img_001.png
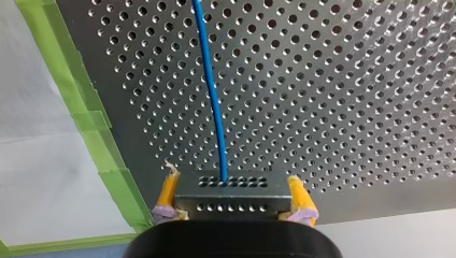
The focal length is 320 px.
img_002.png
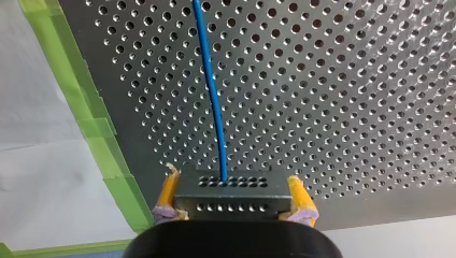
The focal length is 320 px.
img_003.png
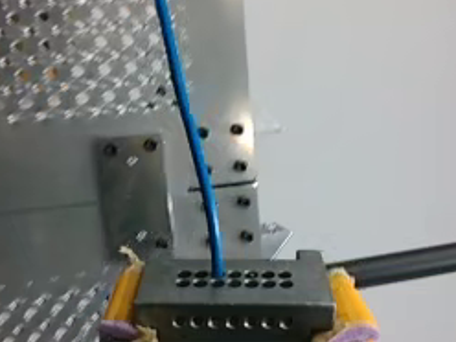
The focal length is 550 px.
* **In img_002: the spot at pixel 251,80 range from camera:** 35 centimeters
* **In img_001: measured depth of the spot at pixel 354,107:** 36 centimeters
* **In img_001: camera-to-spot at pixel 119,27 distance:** 33 centimeters
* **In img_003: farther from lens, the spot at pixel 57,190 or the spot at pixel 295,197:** the spot at pixel 295,197
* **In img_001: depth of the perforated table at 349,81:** 35 centimeters
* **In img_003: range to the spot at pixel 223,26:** 44 centimeters
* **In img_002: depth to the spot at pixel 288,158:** 41 centimeters
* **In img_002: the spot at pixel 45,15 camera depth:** 32 centimeters
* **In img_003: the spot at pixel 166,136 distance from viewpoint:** 44 centimeters
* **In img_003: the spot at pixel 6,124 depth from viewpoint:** 41 centimeters
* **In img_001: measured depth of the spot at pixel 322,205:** 45 centimeters
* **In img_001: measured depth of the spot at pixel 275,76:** 35 centimeters
